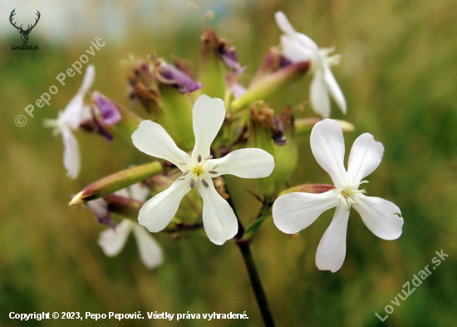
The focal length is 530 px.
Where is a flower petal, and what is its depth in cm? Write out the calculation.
Position in the image: (329, 149)
Opposite edges: (321, 121), (339, 186)
Span in the image = √((339 − 321)² + (186 − 121)²) = 67 px
Actual span ≈ 1.2 cm
Depth = focal length × actual span ÷ span in the image = 530 × 1.2 ÷ 67 = 9.5 cm
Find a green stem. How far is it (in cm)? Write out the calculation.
Position in the image: (253, 270)
Opposite edges: (226, 190), (267, 326)
Span in the image = √((267 − 226)² + (326 − 190)²) = 142 px
Actual span ≈ 3.0 cm
Depth = focal length × actual span ÷ span in the image = 530 × 3.0 ÷ 142 = 11.2 cm
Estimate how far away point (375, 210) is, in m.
0.09
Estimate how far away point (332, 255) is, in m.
0.09
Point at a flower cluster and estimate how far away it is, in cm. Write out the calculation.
Position in the image: (225, 146)
Opposite edges: (46, 124), (380, 159)
Span in the image = √((380 − 46)² + (159 − 124)²) = 336 px
Actual span ≈ 6.7 cm
Depth = focal length × actual span ÷ span in the image = 530 × 6.7 ÷ 336 = 10.6 cm
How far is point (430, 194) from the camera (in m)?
0.16
